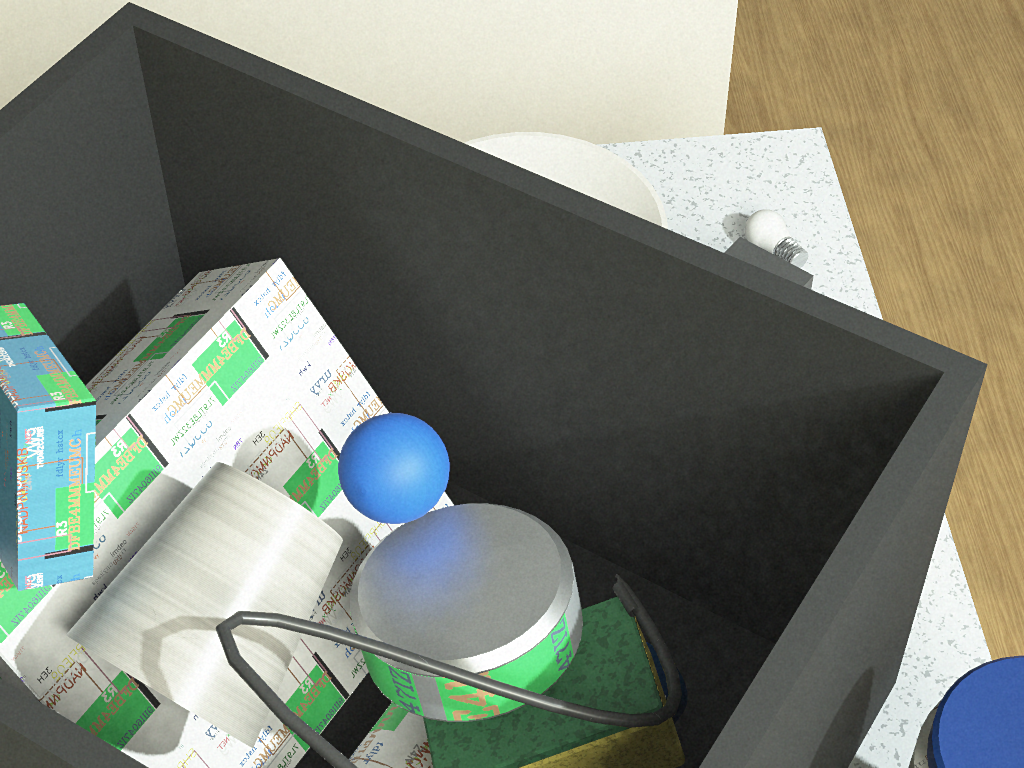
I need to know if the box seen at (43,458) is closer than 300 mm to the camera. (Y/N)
N
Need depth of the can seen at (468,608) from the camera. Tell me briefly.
Roughly 685 mm from the viewpoint.
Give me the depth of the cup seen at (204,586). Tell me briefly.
Estimated at 665 mm.
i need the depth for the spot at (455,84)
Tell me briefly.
About 1378 mm from the camera.
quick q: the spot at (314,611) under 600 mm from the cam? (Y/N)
N
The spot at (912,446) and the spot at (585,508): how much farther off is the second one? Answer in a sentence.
The spot at (585,508) is 213 mm farther back.
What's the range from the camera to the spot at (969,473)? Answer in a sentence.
Its depth is about 1934 mm.
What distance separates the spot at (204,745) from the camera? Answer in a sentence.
The depth is 748 mm.
